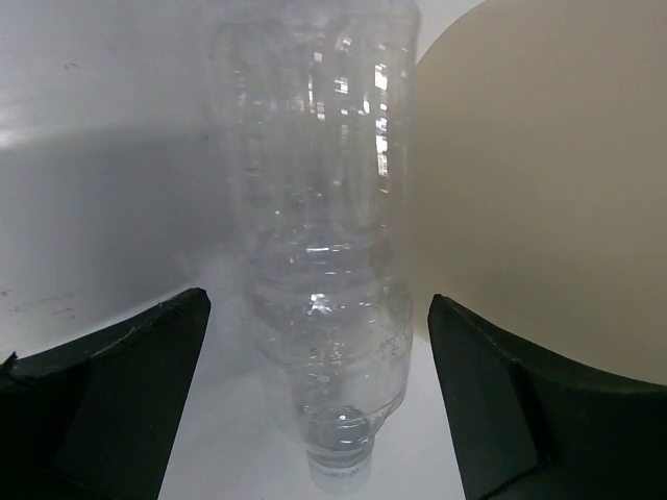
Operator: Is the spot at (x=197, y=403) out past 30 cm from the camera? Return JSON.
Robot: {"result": false}
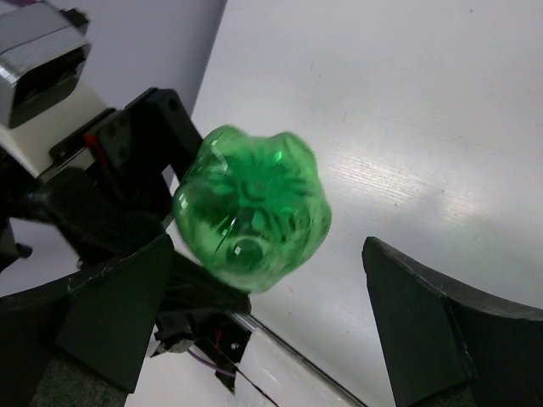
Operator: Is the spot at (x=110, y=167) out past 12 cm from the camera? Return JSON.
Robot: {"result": true}
